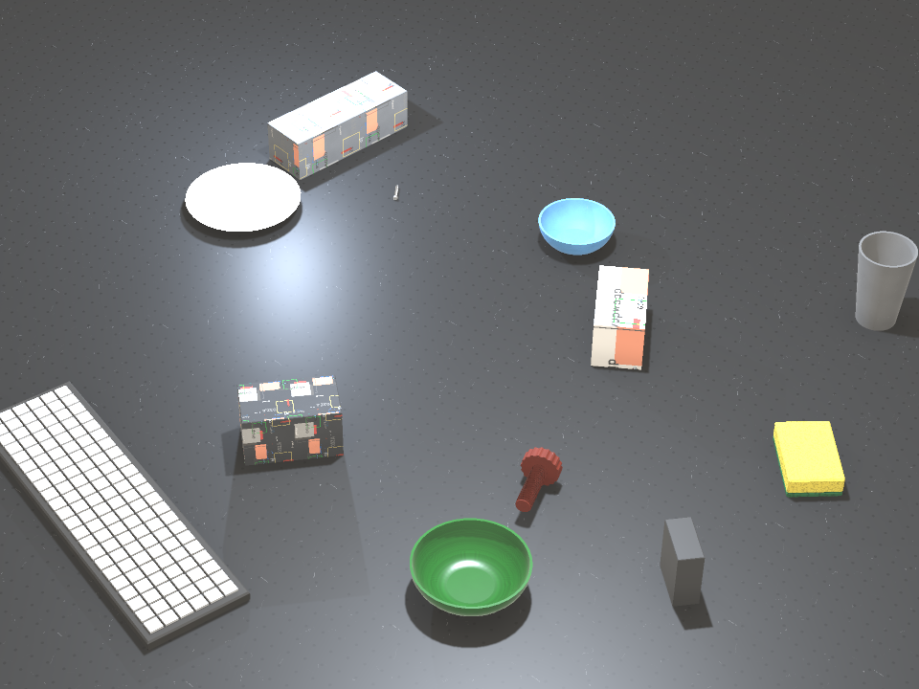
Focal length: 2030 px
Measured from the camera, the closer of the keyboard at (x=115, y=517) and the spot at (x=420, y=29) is the keyboard at (x=115, y=517).
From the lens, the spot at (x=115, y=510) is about 7.7 feet away.
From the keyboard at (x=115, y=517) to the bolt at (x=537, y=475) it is 1.6 feet.
